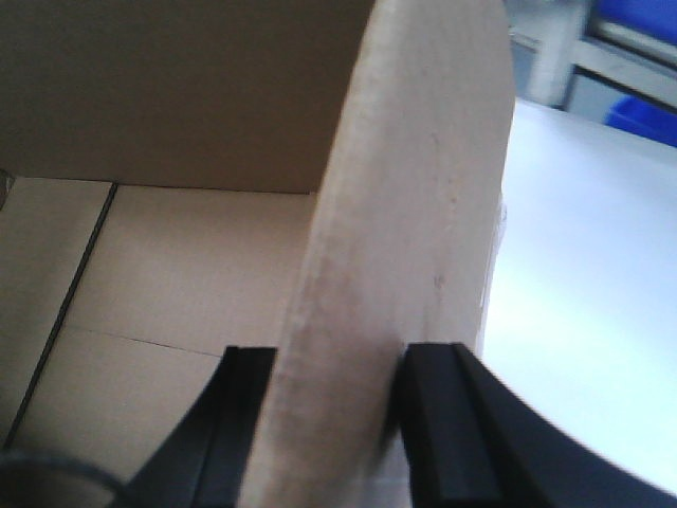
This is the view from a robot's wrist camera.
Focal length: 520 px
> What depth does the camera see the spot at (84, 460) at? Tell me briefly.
Approximately 34.9 centimeters.
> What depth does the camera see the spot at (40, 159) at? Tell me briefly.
Approximately 37.5 centimeters.
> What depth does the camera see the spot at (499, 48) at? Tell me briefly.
Approximately 21.2 centimeters.
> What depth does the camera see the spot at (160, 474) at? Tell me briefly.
Approximately 7.2 centimeters.
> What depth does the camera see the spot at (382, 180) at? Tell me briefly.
Approximately 9.4 centimeters.
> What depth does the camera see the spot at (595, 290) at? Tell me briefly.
Approximately 54.4 centimeters.
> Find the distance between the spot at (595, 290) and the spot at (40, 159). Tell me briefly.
I get 51.2 centimeters.
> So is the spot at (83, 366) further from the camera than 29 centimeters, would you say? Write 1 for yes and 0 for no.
1
